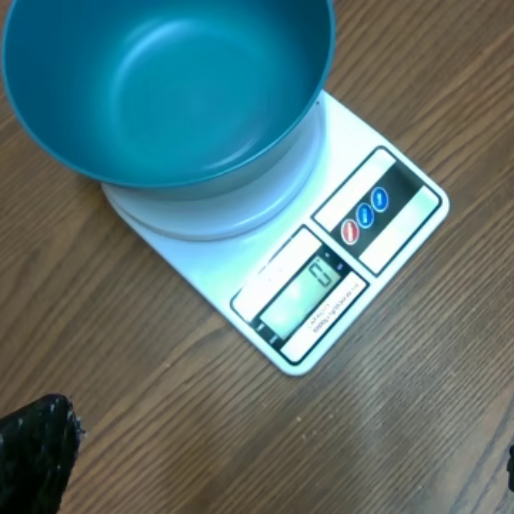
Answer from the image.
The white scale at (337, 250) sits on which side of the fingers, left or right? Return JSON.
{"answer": "right"}
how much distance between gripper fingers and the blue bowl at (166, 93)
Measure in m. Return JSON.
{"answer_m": 0.250}
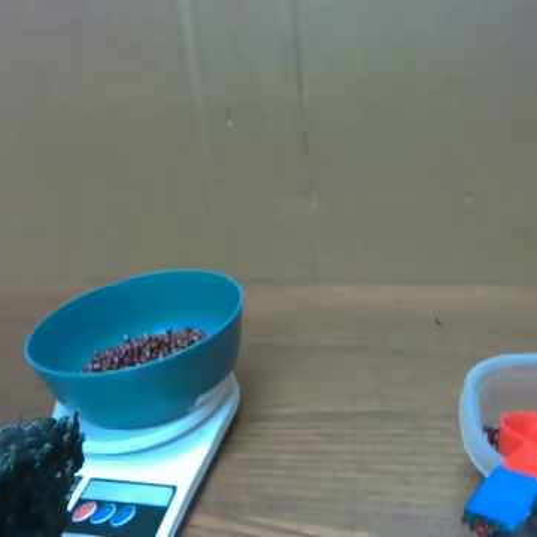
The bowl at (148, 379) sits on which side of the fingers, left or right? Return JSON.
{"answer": "left"}
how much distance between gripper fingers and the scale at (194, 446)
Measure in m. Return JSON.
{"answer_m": 0.292}
